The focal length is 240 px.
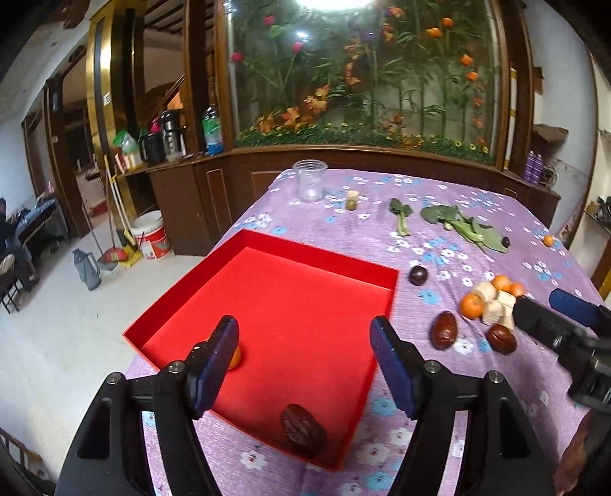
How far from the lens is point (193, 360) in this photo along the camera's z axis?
8.0cm

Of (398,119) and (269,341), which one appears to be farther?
(398,119)

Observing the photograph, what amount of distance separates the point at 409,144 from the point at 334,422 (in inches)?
57.58

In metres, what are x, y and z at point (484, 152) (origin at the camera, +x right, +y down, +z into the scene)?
(1.175, -0.690, 1.091)

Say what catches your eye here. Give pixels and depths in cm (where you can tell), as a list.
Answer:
- wrinkled dark date (303, 429): 13.9 cm
- clear plastic jar (310, 180)
- lone orange (548, 240)
- small orange (235, 356)
- red box (183, 284): 25.9 cm

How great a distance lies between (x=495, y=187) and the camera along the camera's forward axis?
3.758 ft

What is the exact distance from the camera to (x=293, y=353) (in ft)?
0.727

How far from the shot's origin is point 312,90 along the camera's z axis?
3.660ft

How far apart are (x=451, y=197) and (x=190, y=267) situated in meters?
1.637

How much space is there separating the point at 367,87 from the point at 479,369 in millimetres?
1424

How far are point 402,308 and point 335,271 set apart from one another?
10.3 cm

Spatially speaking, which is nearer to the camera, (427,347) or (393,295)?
(427,347)

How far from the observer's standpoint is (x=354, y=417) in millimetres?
160

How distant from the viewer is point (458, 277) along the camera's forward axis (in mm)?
305

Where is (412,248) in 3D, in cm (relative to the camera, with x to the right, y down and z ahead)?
(18.5, -1.5, 37.2)

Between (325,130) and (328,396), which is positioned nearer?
(328,396)

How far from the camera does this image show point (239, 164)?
1.386 meters

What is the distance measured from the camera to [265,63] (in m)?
1.043
